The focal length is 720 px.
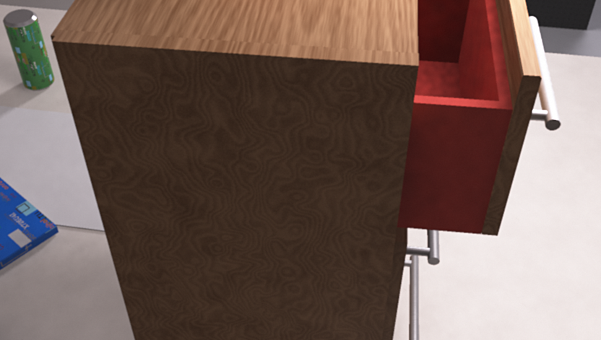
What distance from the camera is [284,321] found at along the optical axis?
613mm

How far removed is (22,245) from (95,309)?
0.491 feet

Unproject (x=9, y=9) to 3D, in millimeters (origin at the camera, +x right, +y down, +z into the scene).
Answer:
(-588, -325, 1445)

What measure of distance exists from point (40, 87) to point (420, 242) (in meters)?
0.705

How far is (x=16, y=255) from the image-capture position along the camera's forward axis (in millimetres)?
959

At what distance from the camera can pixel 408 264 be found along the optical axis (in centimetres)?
84.2

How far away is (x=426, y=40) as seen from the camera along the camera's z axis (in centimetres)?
69.1

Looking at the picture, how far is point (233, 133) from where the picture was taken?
47.5 cm

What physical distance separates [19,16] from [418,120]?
90.3 centimetres

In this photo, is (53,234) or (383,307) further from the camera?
(53,234)

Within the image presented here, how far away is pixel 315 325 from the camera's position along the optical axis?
2.008 feet

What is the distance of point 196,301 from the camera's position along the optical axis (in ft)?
1.996

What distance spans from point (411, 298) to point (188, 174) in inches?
15.28

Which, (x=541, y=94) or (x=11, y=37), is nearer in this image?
(x=541, y=94)

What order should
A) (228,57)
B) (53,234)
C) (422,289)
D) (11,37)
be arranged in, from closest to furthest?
(228,57), (422,289), (53,234), (11,37)

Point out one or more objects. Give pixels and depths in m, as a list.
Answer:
- can [29, 49]: 1.183 m

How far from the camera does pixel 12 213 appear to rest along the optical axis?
1.007 m

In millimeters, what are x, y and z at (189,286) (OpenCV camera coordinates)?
(-92, 97, 595)
